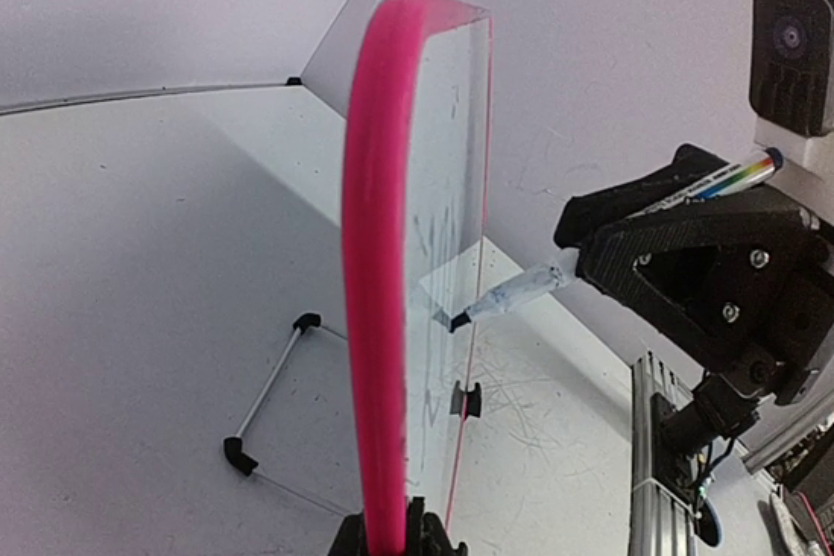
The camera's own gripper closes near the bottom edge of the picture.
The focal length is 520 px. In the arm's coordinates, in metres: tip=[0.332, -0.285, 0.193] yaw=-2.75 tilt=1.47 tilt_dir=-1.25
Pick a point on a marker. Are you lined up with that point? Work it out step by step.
Marker: pixel (549, 277)
Spot straight below the gripper: below the image
Gap right in the image: about 0.032 m
Gap up in the image: about 0.072 m
Image right, in the arm's axes = (cos(yaw), sin(yaw)) = (cos(-2.75), sin(-2.75)) = (-0.924, -0.382)
Image up, in the arm's axes = (-sin(yaw), cos(yaw)) = (0.382, -0.924)
Move = gap right * image right + gap up * image up = 0.032 * (-0.924, -0.382) + 0.072 * (0.382, -0.924) = (-0.002, -0.079) m
Goal = tip + move = (0.332, -0.285) + (-0.002, -0.079) = (0.330, -0.364) m
Distance to move = sqrt((-0.002)^2 + (-0.079)^2) = 0.079 m
Lined up (within 0.02 m)? 0.079 >= 0.02, so no
